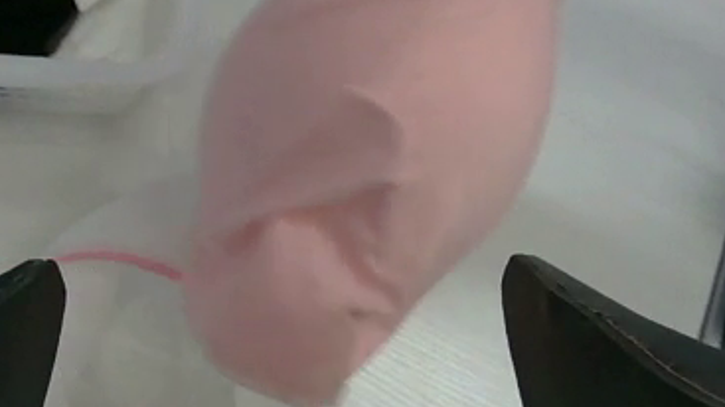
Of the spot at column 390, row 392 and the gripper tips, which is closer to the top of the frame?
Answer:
the gripper tips
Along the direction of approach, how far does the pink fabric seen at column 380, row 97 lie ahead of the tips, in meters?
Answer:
about 0.037 m
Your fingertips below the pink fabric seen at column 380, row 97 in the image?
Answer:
yes
